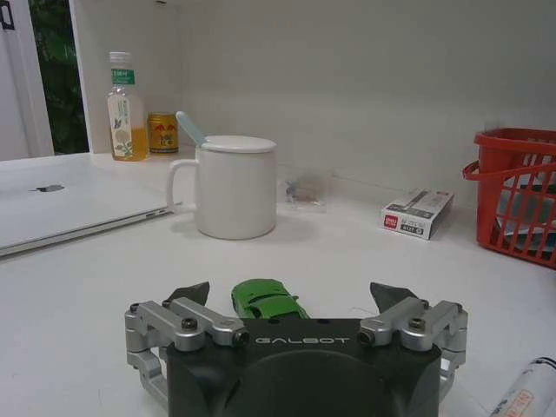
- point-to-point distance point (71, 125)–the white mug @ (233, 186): 2.19m
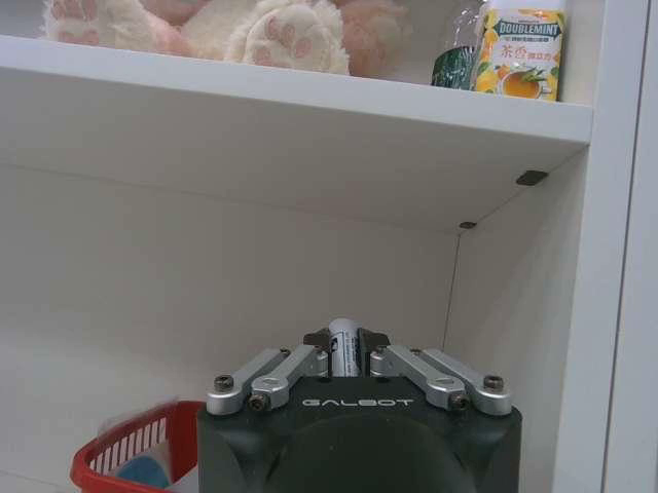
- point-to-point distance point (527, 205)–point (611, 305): 0.09m
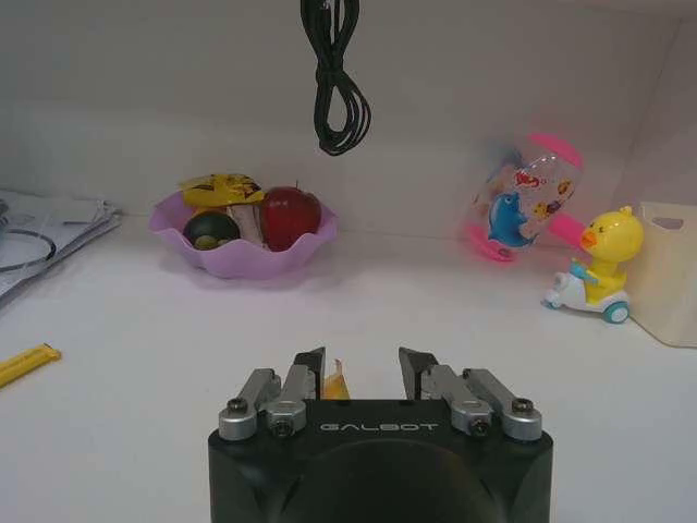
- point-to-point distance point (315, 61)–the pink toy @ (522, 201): 0.32m
